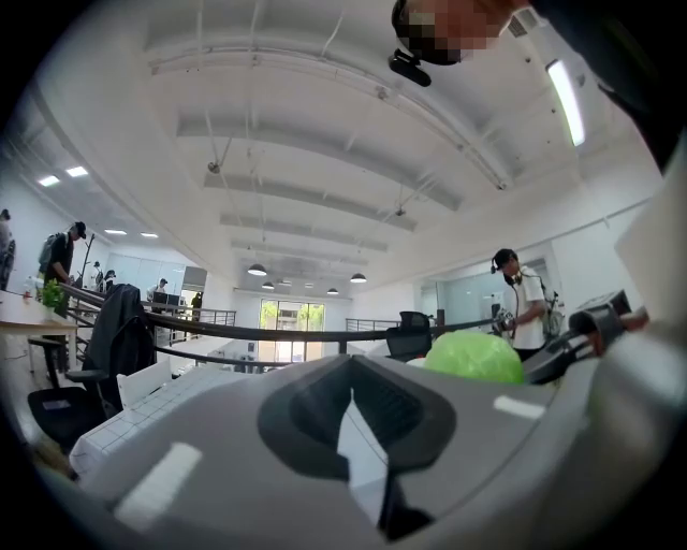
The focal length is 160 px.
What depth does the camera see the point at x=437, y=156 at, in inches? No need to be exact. 82
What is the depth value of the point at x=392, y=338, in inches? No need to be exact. 44
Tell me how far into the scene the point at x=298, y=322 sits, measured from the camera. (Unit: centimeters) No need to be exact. 593
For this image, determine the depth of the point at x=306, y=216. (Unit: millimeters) 3929
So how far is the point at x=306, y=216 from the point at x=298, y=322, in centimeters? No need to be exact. 395
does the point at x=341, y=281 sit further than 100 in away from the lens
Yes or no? Yes
